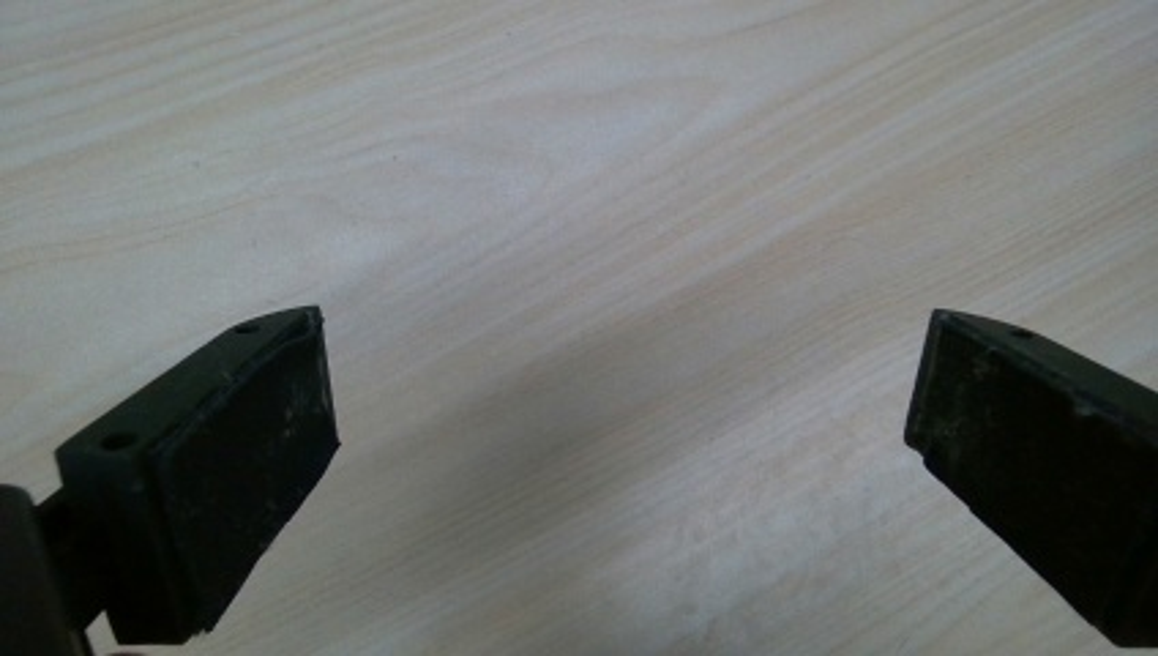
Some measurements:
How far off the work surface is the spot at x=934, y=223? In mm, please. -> 0 mm.
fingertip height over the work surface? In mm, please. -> 49 mm.
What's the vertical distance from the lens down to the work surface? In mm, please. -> 158 mm.
